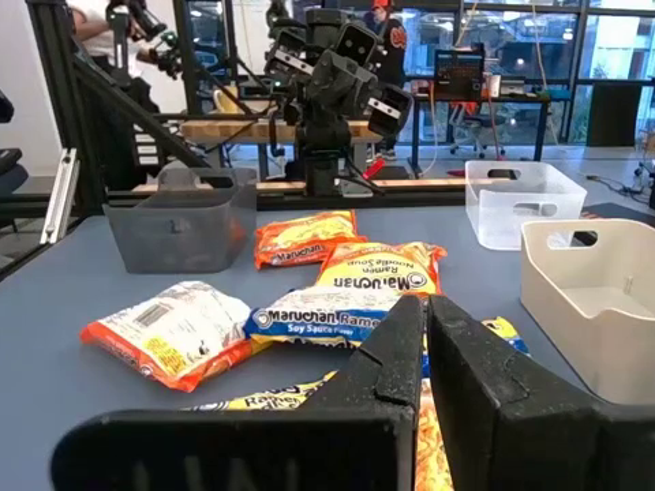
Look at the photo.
Operator: The gripper must shift which way to line up with the blue-yellow Maruchan noodle packet at column 330, row 315, left or right?
Robot: left
